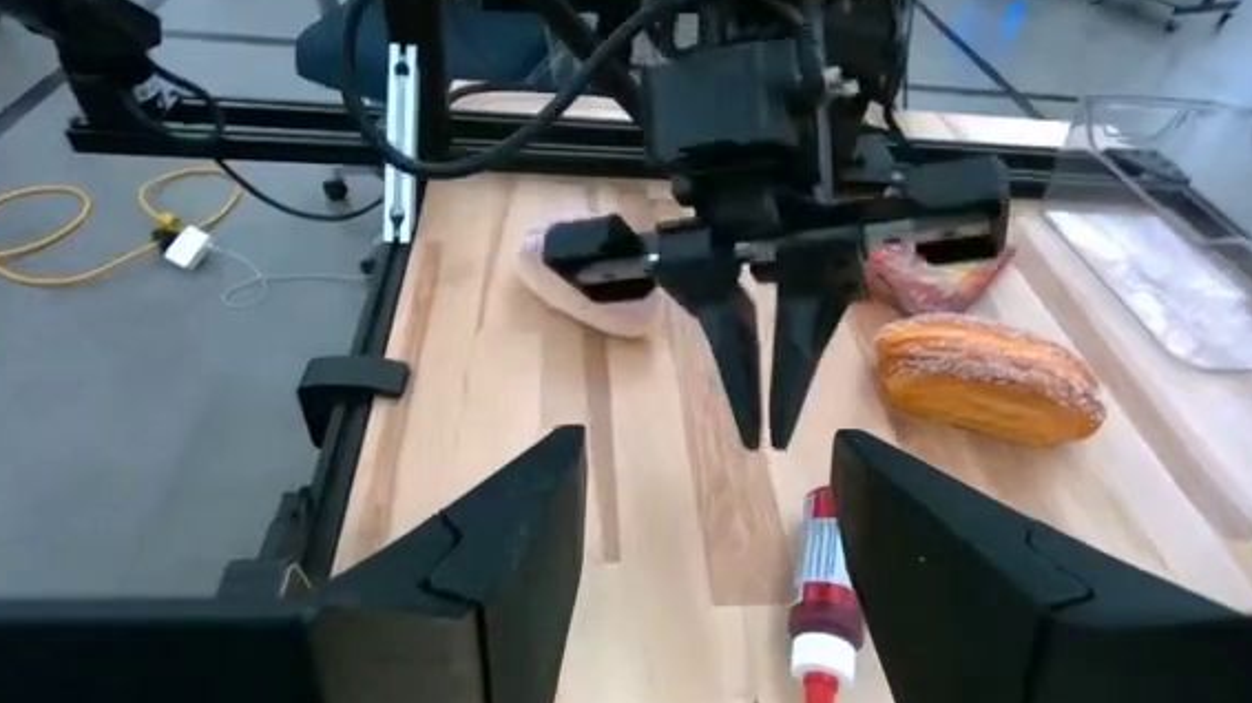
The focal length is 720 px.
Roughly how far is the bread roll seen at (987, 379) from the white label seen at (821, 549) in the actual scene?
Roughly 156 mm.
